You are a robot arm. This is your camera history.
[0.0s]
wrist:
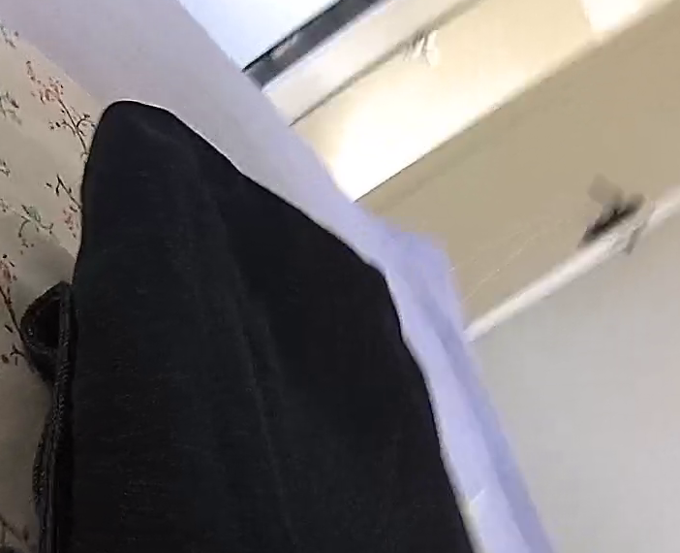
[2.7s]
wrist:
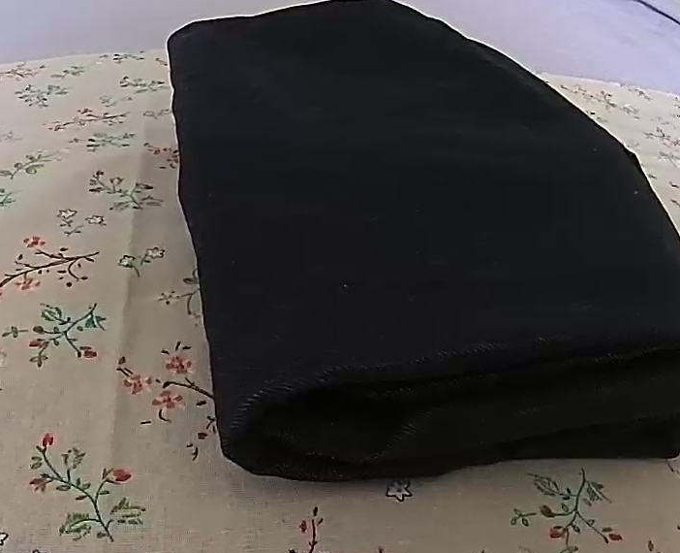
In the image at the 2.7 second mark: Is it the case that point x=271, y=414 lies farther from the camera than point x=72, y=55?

No

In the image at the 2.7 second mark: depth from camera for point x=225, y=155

It's roughly 1.2 ft from the lens.

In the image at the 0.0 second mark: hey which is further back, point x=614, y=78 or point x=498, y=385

Point x=614, y=78, it's more distant.

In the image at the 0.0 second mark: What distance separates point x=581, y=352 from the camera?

Its depth is about 6.3 ft.

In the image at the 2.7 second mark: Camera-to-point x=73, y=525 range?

Somewhere near 0.7 ft.

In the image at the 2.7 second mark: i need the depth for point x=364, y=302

About 0.9 ft.

